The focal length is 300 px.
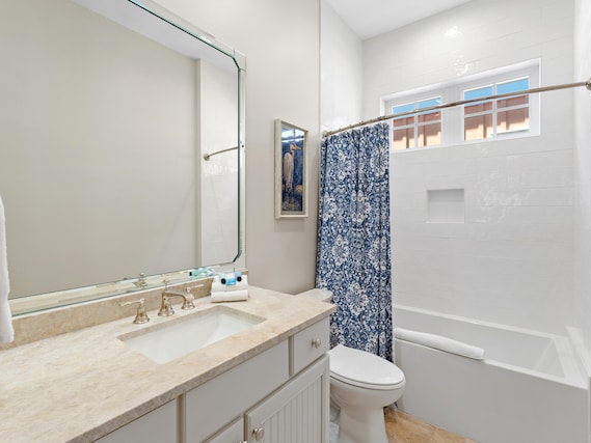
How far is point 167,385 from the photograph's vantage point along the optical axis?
66 cm

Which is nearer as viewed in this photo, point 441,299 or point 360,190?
point 360,190

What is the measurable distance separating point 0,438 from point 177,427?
0.32 metres

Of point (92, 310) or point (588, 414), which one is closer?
point (92, 310)

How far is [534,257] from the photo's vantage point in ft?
7.42

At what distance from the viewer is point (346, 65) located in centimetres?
271

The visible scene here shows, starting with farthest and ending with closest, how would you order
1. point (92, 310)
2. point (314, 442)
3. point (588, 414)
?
point (588, 414), point (314, 442), point (92, 310)

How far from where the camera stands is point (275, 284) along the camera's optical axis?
75.7 inches

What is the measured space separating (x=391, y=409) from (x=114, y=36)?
8.39 feet

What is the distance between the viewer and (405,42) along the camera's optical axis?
2762mm

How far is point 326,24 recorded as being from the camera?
241 centimetres

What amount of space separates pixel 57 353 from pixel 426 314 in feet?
8.41

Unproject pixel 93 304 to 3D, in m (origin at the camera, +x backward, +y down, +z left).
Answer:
(-1.01, 0.29, 0.70)

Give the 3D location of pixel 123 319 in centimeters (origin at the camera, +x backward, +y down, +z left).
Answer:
(-108, 36, 64)

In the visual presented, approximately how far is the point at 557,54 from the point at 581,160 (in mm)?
853

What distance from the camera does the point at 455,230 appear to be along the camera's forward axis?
2.54 meters

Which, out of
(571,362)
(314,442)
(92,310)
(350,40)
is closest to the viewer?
(92,310)

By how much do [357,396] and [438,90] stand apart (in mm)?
2570

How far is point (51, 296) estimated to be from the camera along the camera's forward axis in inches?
36.7

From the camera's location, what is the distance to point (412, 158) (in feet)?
8.99

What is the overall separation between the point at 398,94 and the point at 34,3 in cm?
270

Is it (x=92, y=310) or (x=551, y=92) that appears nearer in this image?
(x=92, y=310)

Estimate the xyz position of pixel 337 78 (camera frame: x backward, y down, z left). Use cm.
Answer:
(-258, -123, -35)
